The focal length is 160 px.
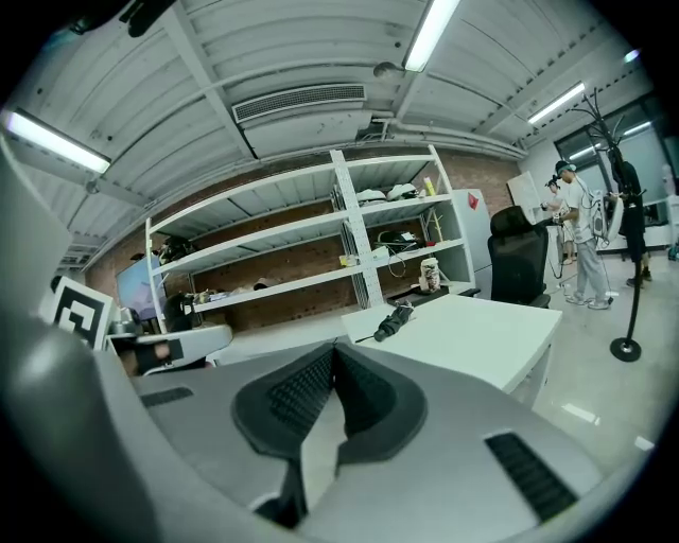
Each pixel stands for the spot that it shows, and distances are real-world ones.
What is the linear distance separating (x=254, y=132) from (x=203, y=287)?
1.869 metres

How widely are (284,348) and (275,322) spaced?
2.399 ft

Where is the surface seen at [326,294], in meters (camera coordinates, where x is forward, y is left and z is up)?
(1.786, 0.136, -0.298)

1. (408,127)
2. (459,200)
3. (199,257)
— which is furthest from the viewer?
(408,127)

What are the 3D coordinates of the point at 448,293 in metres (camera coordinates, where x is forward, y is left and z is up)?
(0.786, -0.612, -0.141)

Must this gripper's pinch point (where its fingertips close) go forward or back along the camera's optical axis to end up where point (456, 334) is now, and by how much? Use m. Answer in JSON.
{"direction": "forward", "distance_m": 0.309}

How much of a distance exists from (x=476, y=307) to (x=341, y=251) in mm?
1431

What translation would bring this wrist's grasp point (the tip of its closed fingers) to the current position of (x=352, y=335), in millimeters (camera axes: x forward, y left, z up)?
(532, -67, -231)

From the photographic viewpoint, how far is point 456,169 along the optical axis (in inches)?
79.06

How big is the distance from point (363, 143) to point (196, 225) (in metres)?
2.161

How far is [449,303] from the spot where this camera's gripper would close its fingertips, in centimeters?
77.4

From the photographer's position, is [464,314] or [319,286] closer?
[464,314]

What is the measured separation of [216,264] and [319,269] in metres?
1.230

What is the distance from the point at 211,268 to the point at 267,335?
111.9 centimetres

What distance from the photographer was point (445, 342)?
1.326 feet

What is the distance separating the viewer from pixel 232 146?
152.3 centimetres

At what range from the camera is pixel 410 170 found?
1440mm

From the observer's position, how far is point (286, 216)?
1.743 m

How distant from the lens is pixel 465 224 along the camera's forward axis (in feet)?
4.227

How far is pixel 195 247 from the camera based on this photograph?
44.57 inches

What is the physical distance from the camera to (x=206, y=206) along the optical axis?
1063 mm

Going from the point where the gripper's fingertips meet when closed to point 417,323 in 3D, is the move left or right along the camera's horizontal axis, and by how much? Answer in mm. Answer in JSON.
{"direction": "right", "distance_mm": 322}

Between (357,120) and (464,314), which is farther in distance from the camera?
(357,120)

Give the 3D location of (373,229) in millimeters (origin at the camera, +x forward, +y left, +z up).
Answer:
(1819, -416, 448)

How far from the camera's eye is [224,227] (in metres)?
1.626

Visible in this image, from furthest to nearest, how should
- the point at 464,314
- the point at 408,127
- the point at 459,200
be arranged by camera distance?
the point at 408,127, the point at 459,200, the point at 464,314

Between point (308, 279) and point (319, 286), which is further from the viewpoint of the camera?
point (319, 286)
